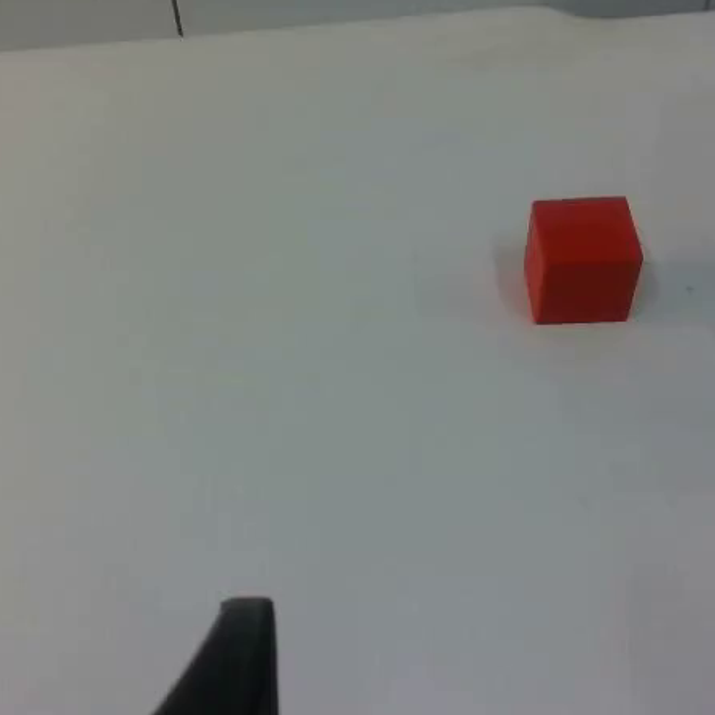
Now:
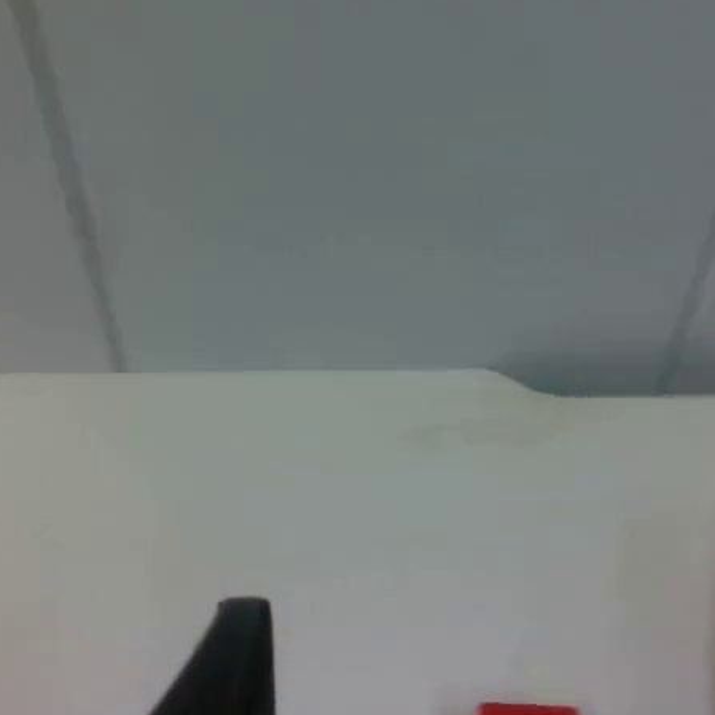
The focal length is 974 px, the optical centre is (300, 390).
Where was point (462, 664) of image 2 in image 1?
[520, 214]
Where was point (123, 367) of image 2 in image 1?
[183, 32]
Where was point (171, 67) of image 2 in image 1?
out of view
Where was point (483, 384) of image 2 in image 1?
[527, 18]
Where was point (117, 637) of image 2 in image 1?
[198, 219]
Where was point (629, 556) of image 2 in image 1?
[676, 128]
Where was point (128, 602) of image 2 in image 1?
[205, 195]
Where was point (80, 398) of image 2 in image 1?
[141, 58]
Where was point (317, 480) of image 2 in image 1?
[372, 99]
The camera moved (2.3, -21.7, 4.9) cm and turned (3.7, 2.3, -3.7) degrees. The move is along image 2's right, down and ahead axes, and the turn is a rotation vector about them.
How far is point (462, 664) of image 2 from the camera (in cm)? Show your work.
In image 1: (520, 214)
Lens distortion: small
Corrected for the turn = (520, 214) rotated by (-3.7, -2.3, 3.7) degrees = (486, 292)
Disparity in y = 292 − 664 = -372 px
Pixels from centre = 292 − 390 = -98 px
Depth = (focal length × move down − pixels from centre × move ahead) ÷ disparity = (974 × (-21.7) − (-98) × 4.9) ÷ (-372) = (-21135.8 − (-480.2)) ÷ (-372) = -20655.6 ÷ (-372) = 55.5 cm
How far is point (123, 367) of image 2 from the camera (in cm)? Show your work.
In image 1: (183, 32)
Lens distortion: small
Corrected for the turn = (183, 32) rotated by (-3.7, -2.3, 3.7) degrees = (167, 92)
Disparity in y = 92 − 367 = -275 px
Pixels from centre = 92 − 390 = -298 px
Depth = (focal length × move down − pixels from centre × move ahead) ÷ disparity = (974 × (-21.7) − (-298) × 4.9) ÷ (-275) = (-21135.8 − (-1460.2)) ÷ (-275) = -19675.6 ÷ (-275) = 71.5 cm
